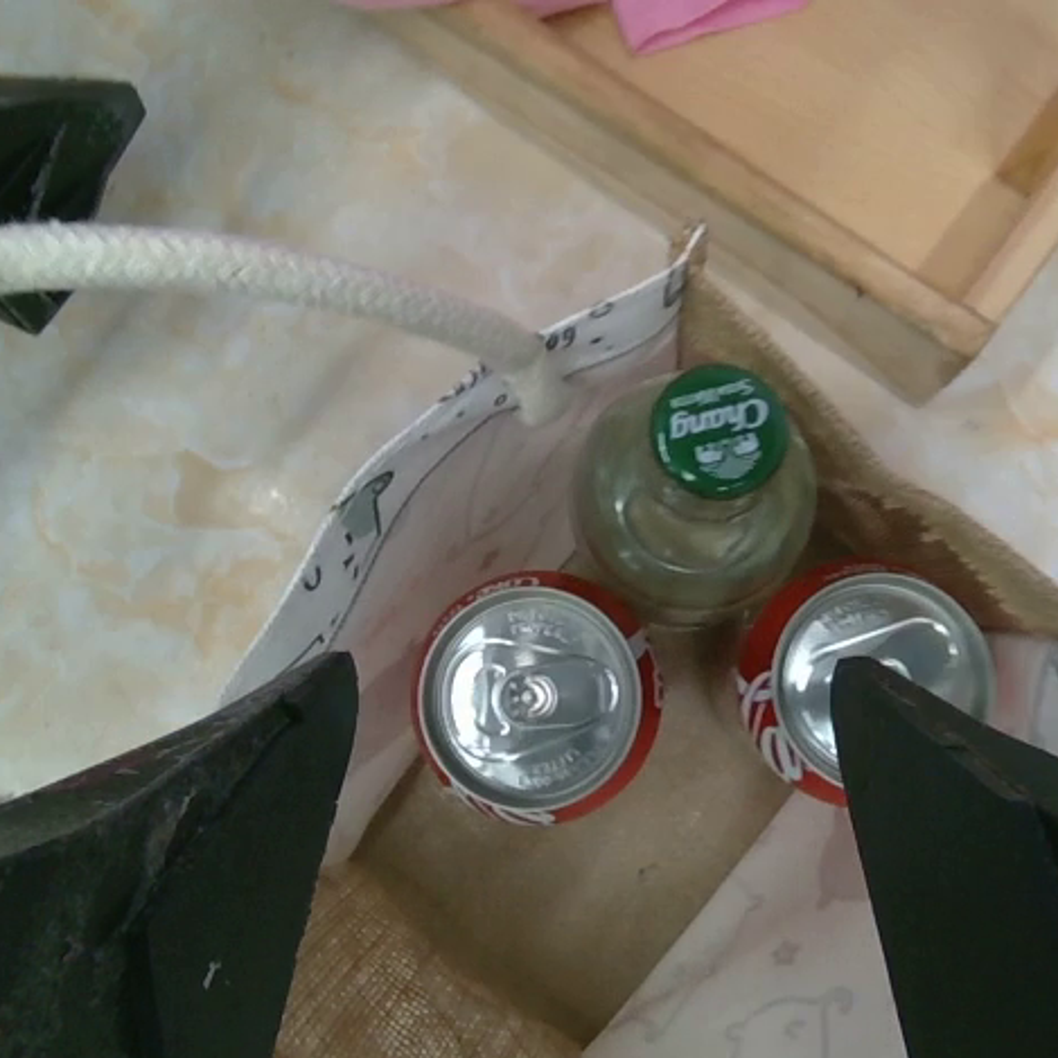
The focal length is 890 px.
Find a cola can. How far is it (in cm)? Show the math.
Pixel: (540, 693)
Opposite edges: (538, 571), (538, 824)
Size in pixels = 824 - 571 = 253 px
Actual size ≈ 6.2 cm
Depth = focal length · actual size / size in pixels = 890 · 6.2 / 253 = 21.8 cm
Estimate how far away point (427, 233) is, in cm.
35.3
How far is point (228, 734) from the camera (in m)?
0.10
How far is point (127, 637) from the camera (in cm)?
33.1
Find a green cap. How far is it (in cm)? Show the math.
Pixel: (716, 427)
Opposite edges: (670, 382), (767, 480)
Size in pixels = √((767 - 670)² + (480 - 382)²) = 138 px
Actual size ≈ 2.6 cm
Depth = focal length · actual size / size in pixels = 890 · 2.6 / 138 = 16.8 cm
